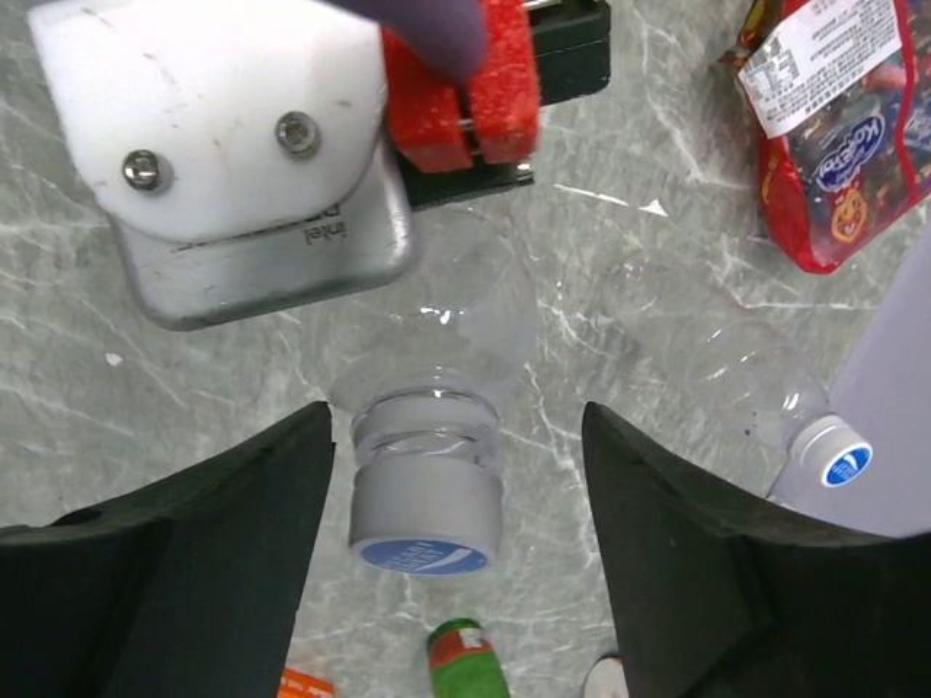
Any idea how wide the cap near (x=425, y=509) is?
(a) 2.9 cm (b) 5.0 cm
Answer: (a) 2.9 cm
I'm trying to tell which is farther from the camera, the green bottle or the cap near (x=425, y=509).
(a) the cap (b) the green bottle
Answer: (b) the green bottle
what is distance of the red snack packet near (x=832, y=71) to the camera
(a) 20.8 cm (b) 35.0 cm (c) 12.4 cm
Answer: (b) 35.0 cm
